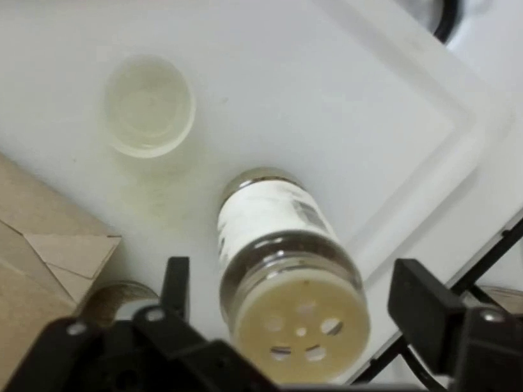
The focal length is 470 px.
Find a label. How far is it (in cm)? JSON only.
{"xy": [271, 208], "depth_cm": 16.7}
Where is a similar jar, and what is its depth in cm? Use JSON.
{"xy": [291, 291], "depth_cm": 12.7}
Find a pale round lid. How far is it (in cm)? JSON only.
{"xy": [302, 320], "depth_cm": 13.0}
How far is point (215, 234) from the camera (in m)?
0.234
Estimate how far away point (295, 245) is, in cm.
14.0
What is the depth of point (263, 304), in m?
0.128
